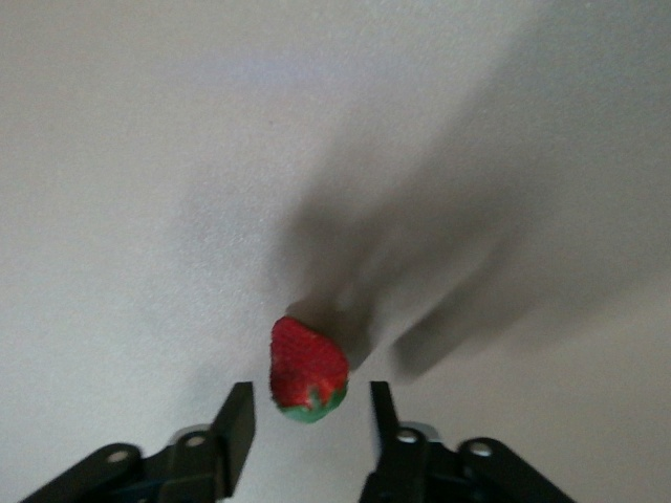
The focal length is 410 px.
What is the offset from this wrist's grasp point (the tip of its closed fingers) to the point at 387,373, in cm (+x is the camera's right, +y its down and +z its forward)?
(3.2, -0.8, 0.9)

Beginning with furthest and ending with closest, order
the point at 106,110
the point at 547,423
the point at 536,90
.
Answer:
the point at 547,423 > the point at 106,110 > the point at 536,90

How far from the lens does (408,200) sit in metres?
0.142

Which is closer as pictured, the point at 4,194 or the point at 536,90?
the point at 536,90

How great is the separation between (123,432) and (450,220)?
0.654 feet

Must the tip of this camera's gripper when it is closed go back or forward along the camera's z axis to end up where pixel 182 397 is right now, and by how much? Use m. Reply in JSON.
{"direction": "forward", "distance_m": 0.033}

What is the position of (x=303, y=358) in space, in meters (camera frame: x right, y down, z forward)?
(-0.013, 0.039, 0.148)

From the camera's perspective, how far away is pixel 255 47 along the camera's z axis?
129mm

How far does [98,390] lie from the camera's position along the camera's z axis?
0.666 ft

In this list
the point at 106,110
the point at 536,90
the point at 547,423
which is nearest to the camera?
the point at 536,90

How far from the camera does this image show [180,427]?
206 millimetres

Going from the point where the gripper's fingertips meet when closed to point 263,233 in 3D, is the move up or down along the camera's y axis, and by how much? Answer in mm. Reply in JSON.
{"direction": "up", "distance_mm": 67}

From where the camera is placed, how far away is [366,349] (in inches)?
6.68

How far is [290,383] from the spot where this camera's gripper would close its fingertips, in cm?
2.3

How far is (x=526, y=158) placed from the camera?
13.0 centimetres

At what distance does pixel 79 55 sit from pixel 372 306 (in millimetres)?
137

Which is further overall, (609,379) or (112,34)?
(609,379)

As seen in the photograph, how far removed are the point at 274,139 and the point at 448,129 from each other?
0.058m

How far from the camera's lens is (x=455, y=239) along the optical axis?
145 millimetres

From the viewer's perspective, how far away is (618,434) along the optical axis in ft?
0.555

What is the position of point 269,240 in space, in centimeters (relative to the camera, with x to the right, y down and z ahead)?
(-2.6, -0.5, 15.5)

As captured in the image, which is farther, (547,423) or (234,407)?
(547,423)

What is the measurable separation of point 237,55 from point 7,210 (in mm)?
119

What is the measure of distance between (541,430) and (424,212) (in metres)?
0.112

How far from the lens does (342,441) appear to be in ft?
0.633

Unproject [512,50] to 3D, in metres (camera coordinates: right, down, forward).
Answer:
(0.051, -0.060, 0.119)

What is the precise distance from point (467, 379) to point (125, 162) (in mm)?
160
